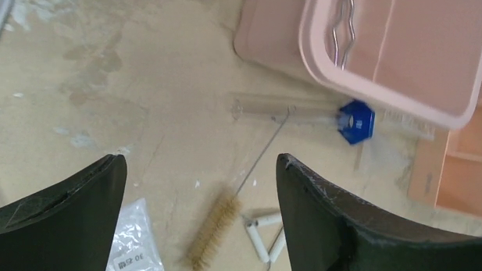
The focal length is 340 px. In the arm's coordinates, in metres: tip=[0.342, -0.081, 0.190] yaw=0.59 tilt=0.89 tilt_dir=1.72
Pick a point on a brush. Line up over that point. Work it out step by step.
Brush: at (225, 211)
Where the gripper would land: (117, 123)
Error right in the picture: about 0.114 m
Error up in the picture: about -0.101 m
Picture right, in the arm's axes = (cos(yaw), sin(yaw)) = (cos(0.59), sin(0.59)) = (0.831, 0.556)
Picture up, in the arm's axes = (-sin(yaw), cos(yaw)) = (-0.556, 0.831)
Move = error right * picture right + error up * picture up = 0.114 * (0.831, 0.556) + (-0.101) * (-0.556, 0.831) = (0.151, -0.021) m
Goal = tip + move = (0.342, -0.081) + (0.151, -0.021) = (0.493, -0.102) m
Distance to move = sqrt(0.151^2 + (-0.021)^2) = 0.152 m
Lined up before the move (within 0.02 m)? 0.152 >= 0.02, so no
